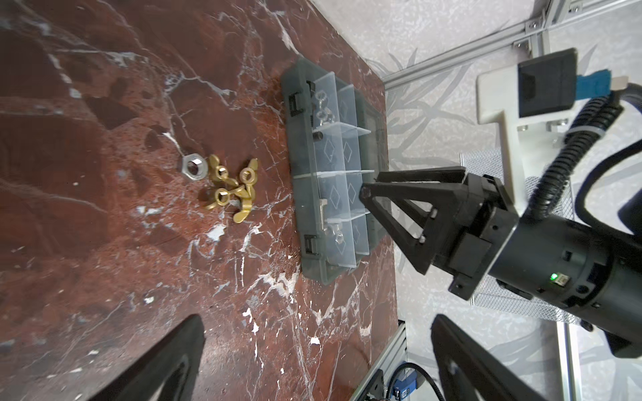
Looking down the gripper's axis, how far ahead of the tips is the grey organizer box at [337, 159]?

About 29 cm

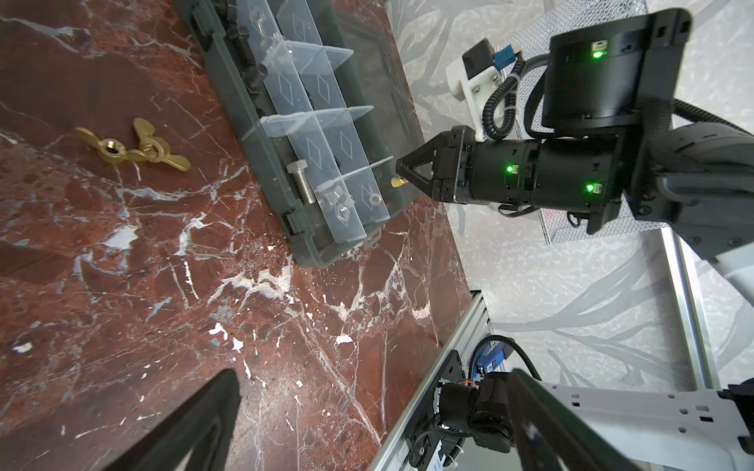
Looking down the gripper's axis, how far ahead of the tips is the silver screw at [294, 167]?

About 25 cm

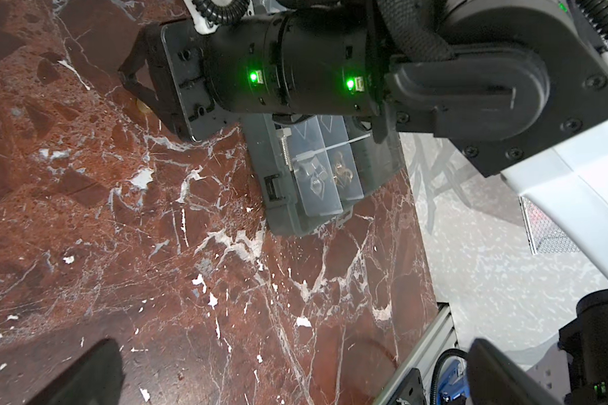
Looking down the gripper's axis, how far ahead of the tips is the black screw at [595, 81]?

About 6 cm

